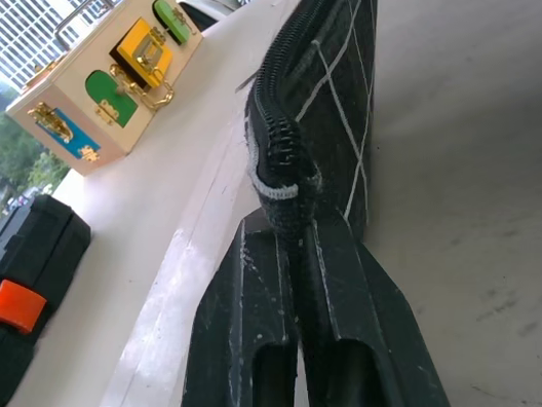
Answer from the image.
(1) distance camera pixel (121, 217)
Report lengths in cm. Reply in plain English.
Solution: Seen from the camera, pixel (121, 217) lies at a depth of 36.6 centimeters.
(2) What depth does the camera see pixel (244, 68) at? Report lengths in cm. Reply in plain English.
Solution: Looking through the camera, pixel (244, 68) is about 42.4 centimeters away.
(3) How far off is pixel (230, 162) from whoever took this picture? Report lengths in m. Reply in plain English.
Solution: Pixel (230, 162) is at a depth of 0.308 meters.
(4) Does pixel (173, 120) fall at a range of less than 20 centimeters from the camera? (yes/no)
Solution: No.
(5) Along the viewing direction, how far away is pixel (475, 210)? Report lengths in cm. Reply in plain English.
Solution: In this image, the depth of pixel (475, 210) is roughly 16.4 centimeters.
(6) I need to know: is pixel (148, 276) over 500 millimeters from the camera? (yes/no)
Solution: No.
